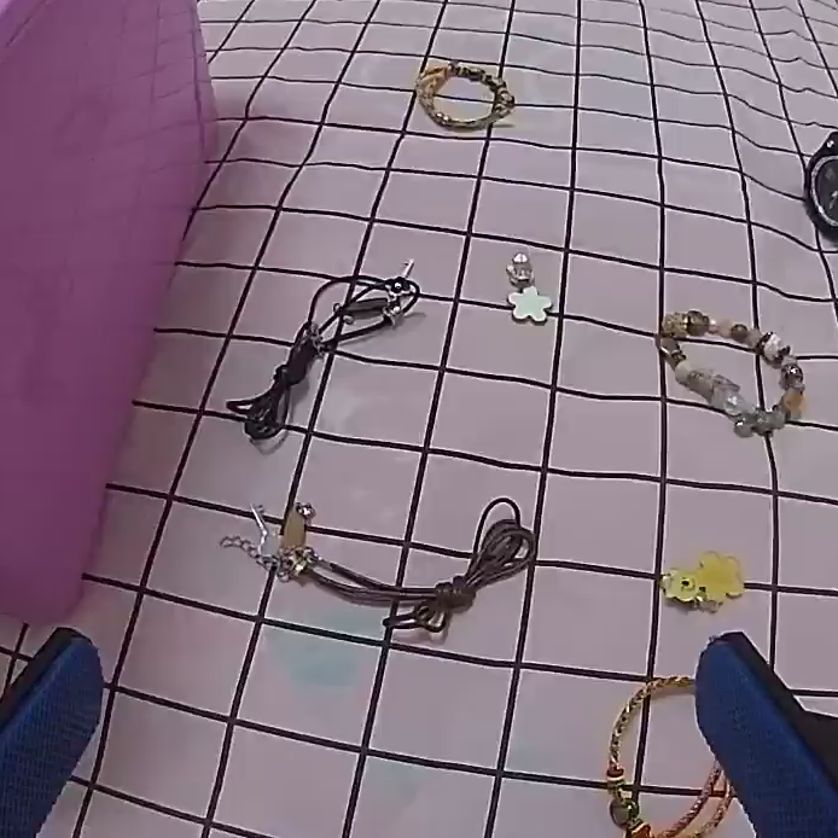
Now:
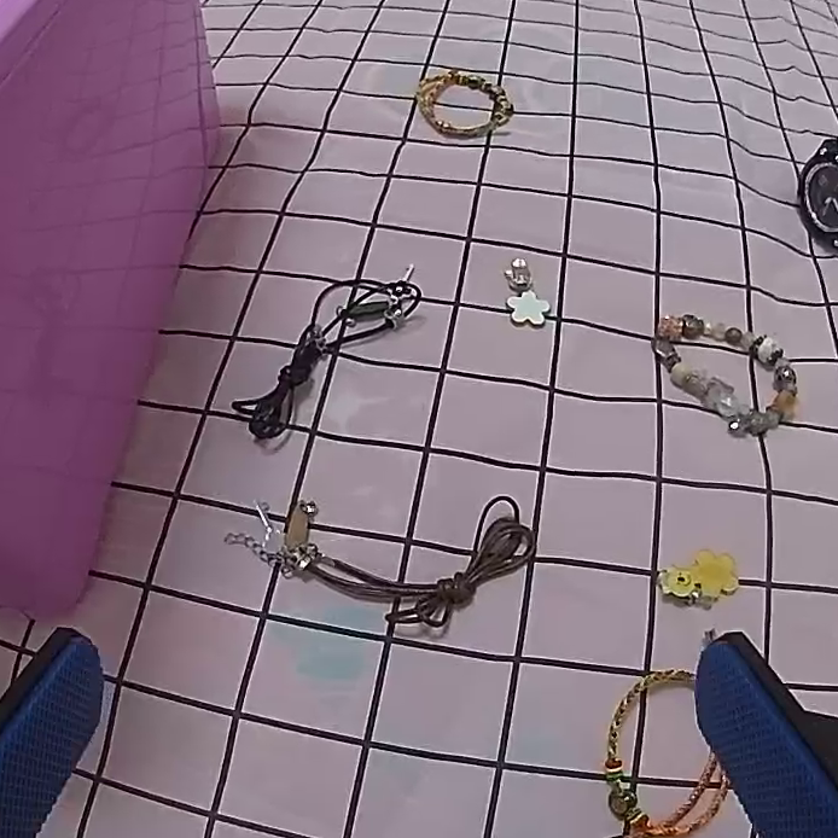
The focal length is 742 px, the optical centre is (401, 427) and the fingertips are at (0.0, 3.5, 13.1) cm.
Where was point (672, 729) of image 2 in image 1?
[675, 736]
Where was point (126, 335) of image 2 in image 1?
[120, 333]
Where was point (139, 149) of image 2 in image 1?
[132, 144]
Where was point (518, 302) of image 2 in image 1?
[519, 298]
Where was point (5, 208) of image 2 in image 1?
out of view
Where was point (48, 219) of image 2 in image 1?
[40, 216]
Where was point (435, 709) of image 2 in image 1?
[433, 716]
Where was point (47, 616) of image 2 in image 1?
[43, 620]
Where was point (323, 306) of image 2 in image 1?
[320, 303]
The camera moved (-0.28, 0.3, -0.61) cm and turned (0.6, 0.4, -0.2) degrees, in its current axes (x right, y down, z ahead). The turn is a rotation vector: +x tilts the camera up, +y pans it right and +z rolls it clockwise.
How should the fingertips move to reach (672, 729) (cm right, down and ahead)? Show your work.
Same point in image 1: (675, 736)
Lens distortion: too large to triangulate
Depth by eye ≈ 23.2 cm
Right of the camera ≈ 9.5 cm
Down from the camera ≈ 10.6 cm
From the fingertips = (right, down, depth) - fingertips = (9.5, 10.6, 23.2) - (0.0, 3.5, 13.1) = (9.5, 7.1, 10.1) cm
Between the fingers? no
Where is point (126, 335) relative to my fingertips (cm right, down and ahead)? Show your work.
Same point in image 1: (120, 333)
Lens distortion: too large to triangulate
Depth by eye ≈ 28.4 cm
Right of the camera ≈ -11.1 cm
Down from the camera ≈ -3.8 cm
From the fingertips = (right, down, depth) - fingertips = (-11.1, -3.8, 28.4) - (0.0, 3.5, 13.1) = (-11.1, -7.3, 15.3) cm
Between the fingers? no
